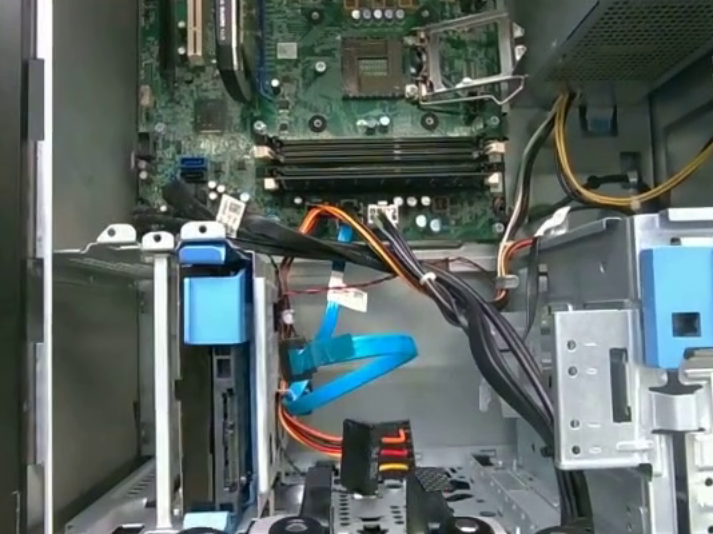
1. how much behind the black power connector at x=367, y=457 is the disk at x=224, y=422
Report lengths in millimeters. Answer in JSON.
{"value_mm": 27}
2. is the point at x=148, y=214 behind the blue bracket at x=214, y=306 depth-wise
Answer in JSON.
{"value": true}
3. For this image, is the camera closer to the point at x=632, y=256 or not, when compared with the point at x=582, y=35? Answer in JSON.
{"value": true}
